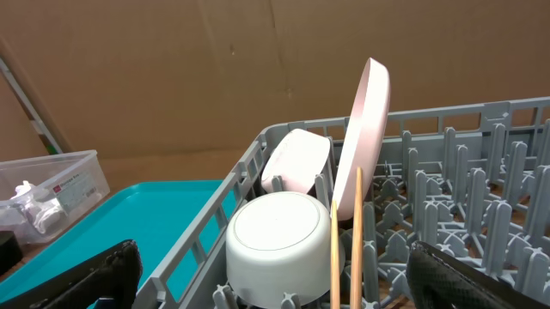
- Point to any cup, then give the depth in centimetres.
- x=279, y=245, 22.9cm
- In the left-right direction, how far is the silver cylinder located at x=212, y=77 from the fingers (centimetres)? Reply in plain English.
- I can't find the silver cylinder in this picture.
